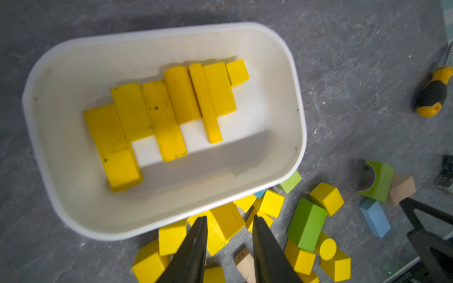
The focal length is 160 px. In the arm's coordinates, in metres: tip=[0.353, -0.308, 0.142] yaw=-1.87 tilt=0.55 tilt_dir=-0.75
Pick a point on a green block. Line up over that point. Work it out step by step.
Green block: at (309, 217)
Spot straight below the gripper: (206, 182)
Gap right in the image ≈ 0.144 m
Gap up in the image ≈ -0.054 m
Image right, in the arm's axes = (cos(yaw), sin(yaw)) = (cos(-1.87), sin(-1.87)) = (-0.295, -0.956)
Image up, in the arm's axes = (-sin(yaw), cos(yaw)) = (0.956, -0.295)
Move = gap right × image right + gap up × image up = 0.144 × (-0.295, -0.956) + (-0.054) × (0.956, -0.295) = (-0.094, -0.122) m
Goal = tip + move = (0.353, -0.308) + (-0.094, -0.122) = (0.259, -0.430) m
Length of the move = √((-0.094)² + (-0.122)²) = 0.154 m
Lined up to begin with (within 0.02 m)? 0.154 ≥ 0.02, so no
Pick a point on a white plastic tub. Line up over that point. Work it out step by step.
White plastic tub: at (230, 169)
Spot straight below the gripper: (206, 182)
Gap right in the image ≈ 0.034 m
Gap up in the image ≈ 0.012 m
Image right, in the arm's axes = (cos(yaw), sin(yaw)) = (cos(-1.87), sin(-1.87)) = (-0.295, -0.956)
Image up, in the arm's axes = (-sin(yaw), cos(yaw)) = (0.956, -0.295)
Move = gap right × image right + gap up × image up = 0.034 × (-0.295, -0.956) + 0.012 × (0.956, -0.295) = (0.001, -0.036) m
Goal = tip + move = (0.353, -0.308) + (0.001, -0.036) = (0.354, -0.344) m
Length of the move = √(0.001² + (-0.036)²) = 0.036 m
Lined up to begin with (within 0.02 m)? 0.036 ≥ 0.02, so no
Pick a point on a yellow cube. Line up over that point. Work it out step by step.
Yellow cube: at (326, 197)
Spot straight below the gripper: (206, 182)
Gap right in the image ≈ 0.176 m
Gap up in the image ≈ -0.030 m
Image right, in the arm's axes = (cos(yaw), sin(yaw)) = (cos(-1.87), sin(-1.87)) = (-0.295, -0.956)
Image up, in the arm's axes = (-sin(yaw), cos(yaw)) = (0.956, -0.295)
Move = gap right × image right + gap up × image up = 0.176 × (-0.295, -0.956) + (-0.030) × (0.956, -0.295) = (-0.081, -0.159) m
Goal = tip + move = (0.353, -0.308) + (-0.081, -0.159) = (0.272, -0.467) m
Length of the move = √((-0.081)² + (-0.159)²) = 0.178 m
Lined up to begin with (within 0.02 m)? 0.178 ≥ 0.02, so no
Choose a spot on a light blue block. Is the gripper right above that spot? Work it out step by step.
Light blue block: at (371, 210)
Spot straight below the gripper: (206, 182)
Gap right in the image ≈ 0.285 m
Gap up in the image ≈ -0.066 m
Image right, in the arm's axes = (cos(yaw), sin(yaw)) = (cos(-1.87), sin(-1.87)) = (-0.295, -0.956)
Image up, in the arm's axes = (-sin(yaw), cos(yaw)) = (0.956, -0.295)
Move = gap right × image right + gap up × image up = 0.285 × (-0.295, -0.956) + (-0.066) × (0.956, -0.295) = (-0.147, -0.253) m
Goal = tip + move = (0.353, -0.308) + (-0.147, -0.253) = (0.206, -0.561) m
Length of the move = √((-0.147)² + (-0.253)²) = 0.293 m
Lined up (within 0.02 m)? 0.293 ≥ 0.02, so no
